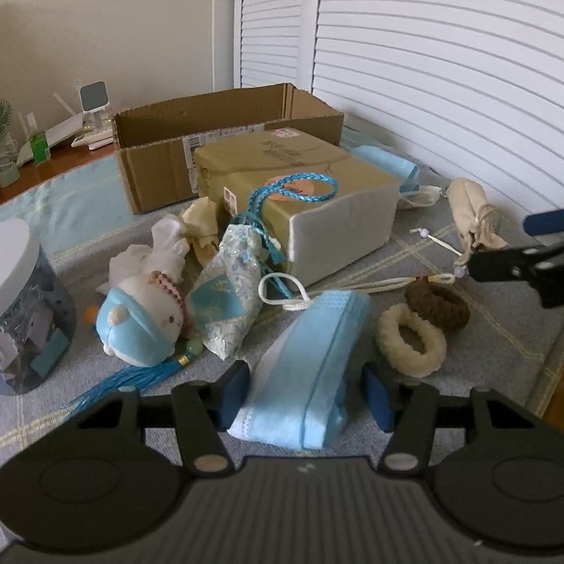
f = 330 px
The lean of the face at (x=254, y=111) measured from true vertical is 2°.
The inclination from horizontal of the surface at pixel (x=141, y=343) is 69°.
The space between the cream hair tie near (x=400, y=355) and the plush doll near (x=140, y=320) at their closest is 10.2 centimeters.
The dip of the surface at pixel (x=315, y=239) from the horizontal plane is 88°.
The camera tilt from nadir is 44°.
